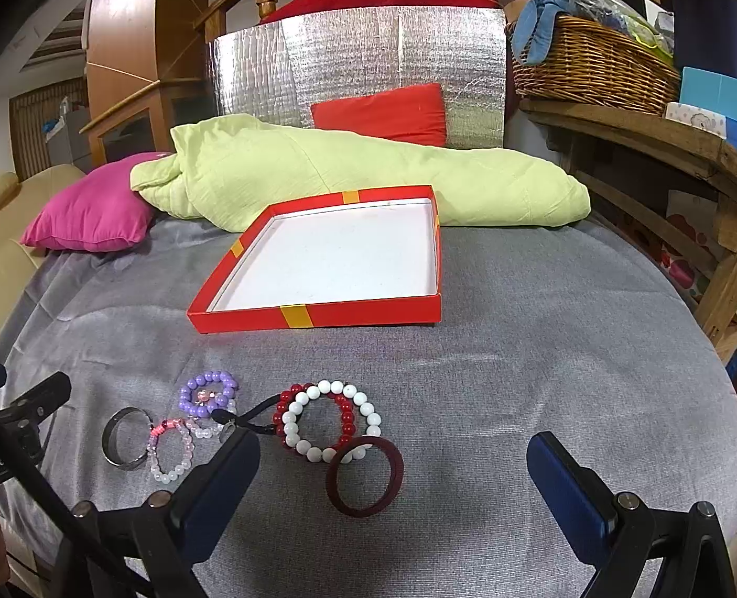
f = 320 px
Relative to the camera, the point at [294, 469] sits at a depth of 18.6 centimeters.
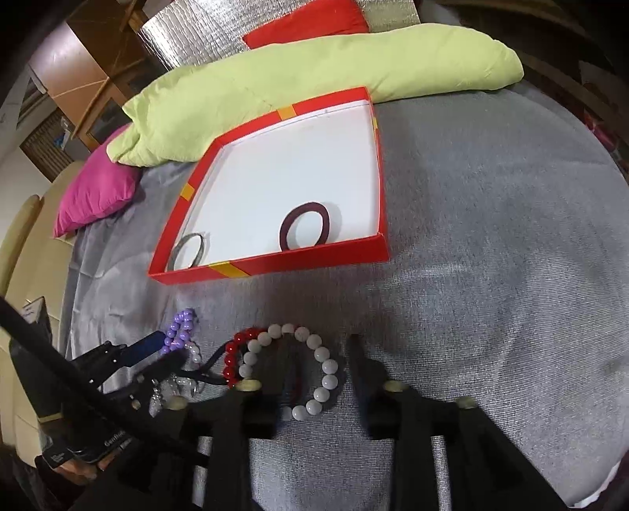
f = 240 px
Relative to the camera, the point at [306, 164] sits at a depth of 23.9 centimeters.
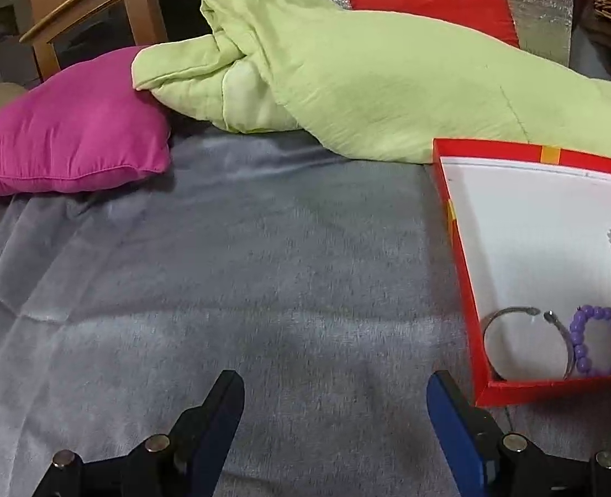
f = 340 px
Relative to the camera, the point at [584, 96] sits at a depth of 27.7 centimeters.
